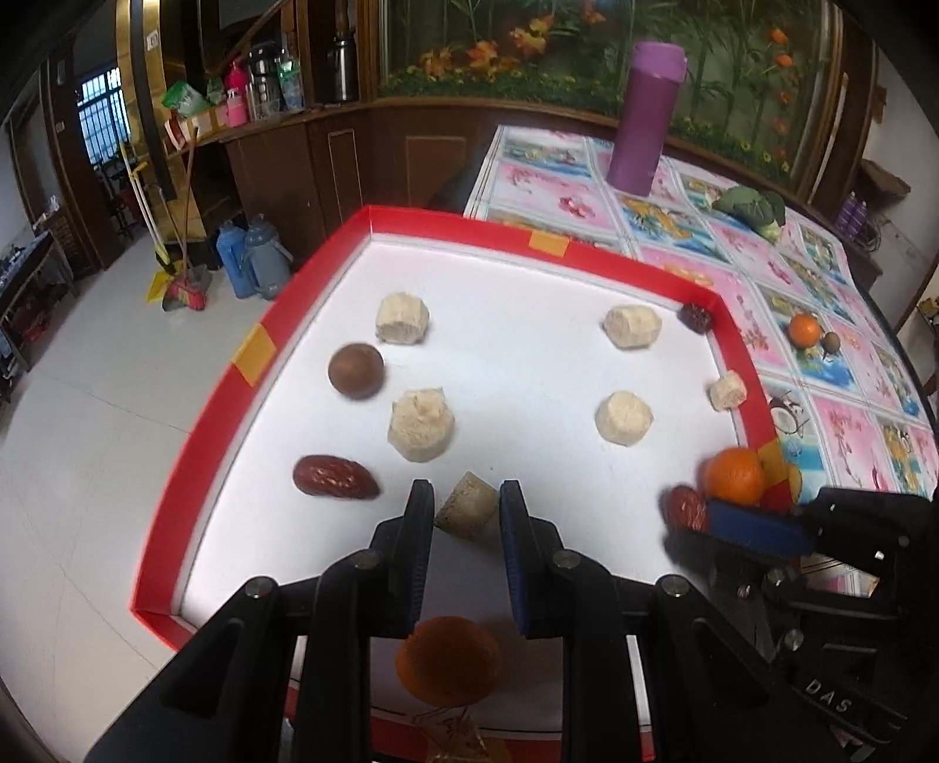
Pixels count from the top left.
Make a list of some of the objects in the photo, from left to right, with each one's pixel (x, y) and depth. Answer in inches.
1. broom: [189, 293]; 52.8 in
2. blue plastic thermos: [230, 240]; 46.1 in
3. blue plastic thermos: [266, 261]; 49.1 in
4. red date: [318, 475]; 4.9 in
5. brown round nut: [356, 370]; 5.7 in
6. red and white tray: [602, 382]; 7.0 in

